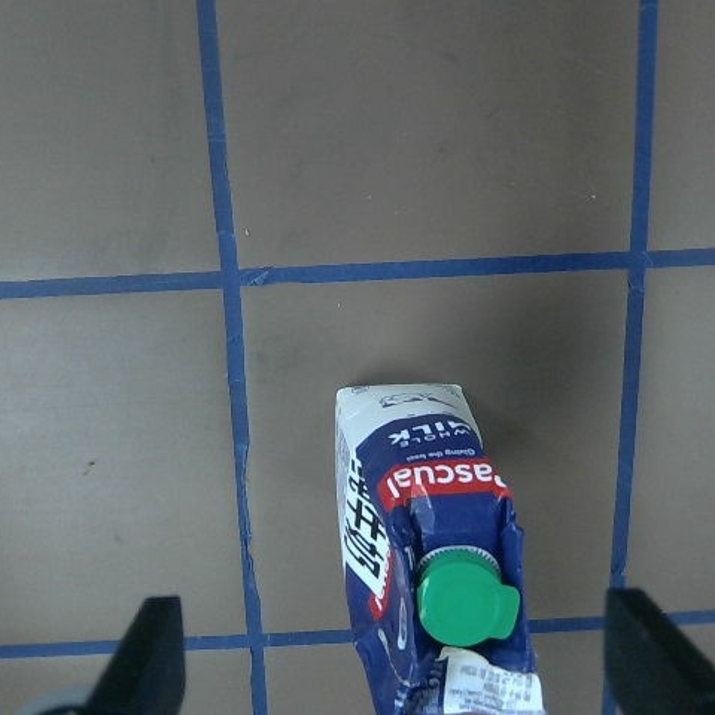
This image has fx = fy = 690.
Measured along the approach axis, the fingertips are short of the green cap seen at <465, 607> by 7.3 centimetres.
